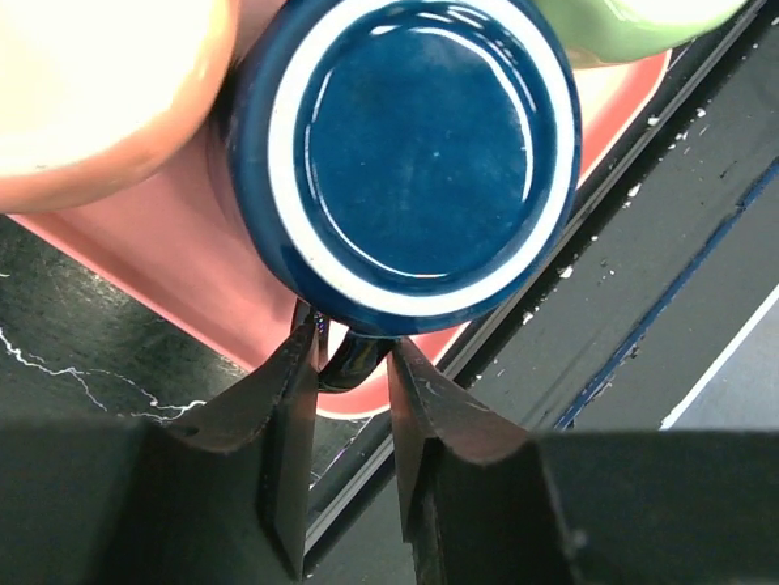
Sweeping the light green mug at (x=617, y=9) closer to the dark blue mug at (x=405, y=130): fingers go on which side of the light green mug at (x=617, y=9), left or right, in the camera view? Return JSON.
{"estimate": "right"}
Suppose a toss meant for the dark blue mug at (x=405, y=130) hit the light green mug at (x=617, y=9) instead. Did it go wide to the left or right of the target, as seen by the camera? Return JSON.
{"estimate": "right"}
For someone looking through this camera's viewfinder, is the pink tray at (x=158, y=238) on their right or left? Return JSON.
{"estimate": "left"}
